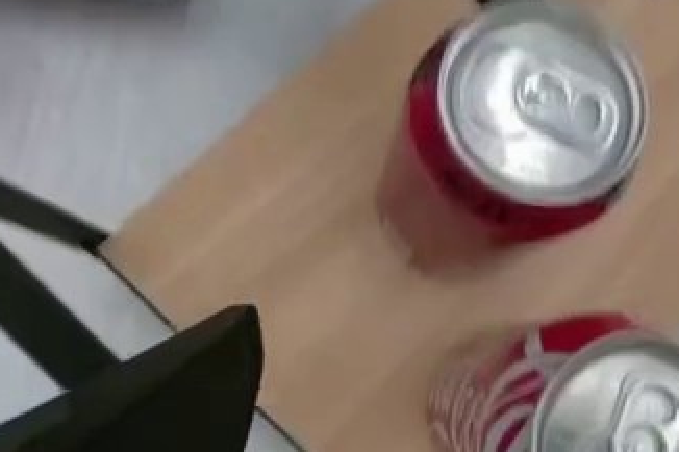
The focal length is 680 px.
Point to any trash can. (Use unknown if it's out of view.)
unknown
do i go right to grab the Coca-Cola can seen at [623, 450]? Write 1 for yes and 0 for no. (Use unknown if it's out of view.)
1
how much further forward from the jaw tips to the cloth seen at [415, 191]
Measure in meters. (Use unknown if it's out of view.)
unknown
